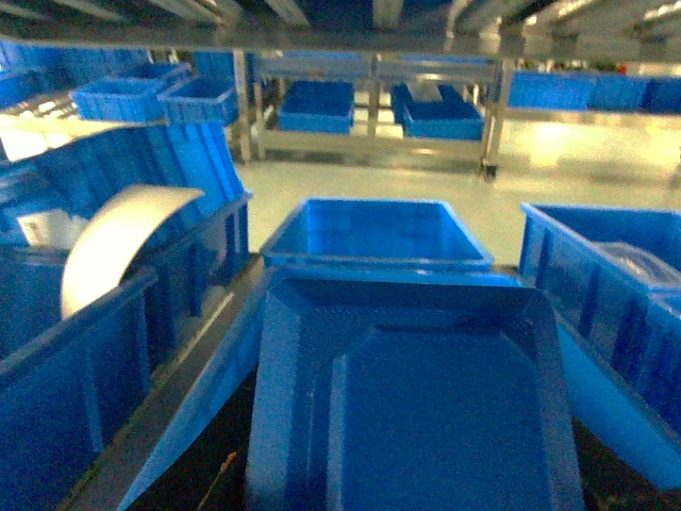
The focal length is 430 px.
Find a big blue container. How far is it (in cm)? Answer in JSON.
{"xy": [408, 396], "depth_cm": 6.3}
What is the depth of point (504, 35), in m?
0.766
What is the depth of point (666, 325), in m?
0.466
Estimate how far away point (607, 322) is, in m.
0.612
